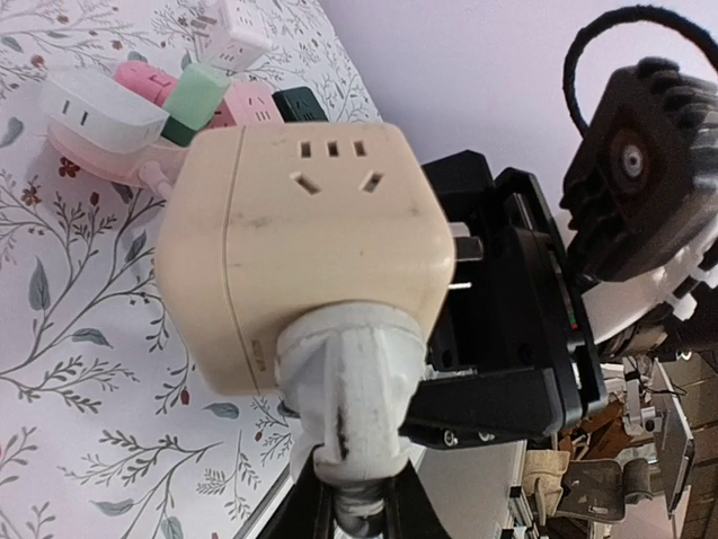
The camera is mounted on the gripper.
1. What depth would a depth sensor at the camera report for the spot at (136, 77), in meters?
It's 0.198 meters away.
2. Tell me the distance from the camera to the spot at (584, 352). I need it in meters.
Roughly 0.112 meters from the viewpoint.
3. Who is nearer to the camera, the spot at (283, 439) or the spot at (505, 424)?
That's the spot at (505, 424).
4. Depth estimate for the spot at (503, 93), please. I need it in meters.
It's roughly 0.598 meters from the lens.
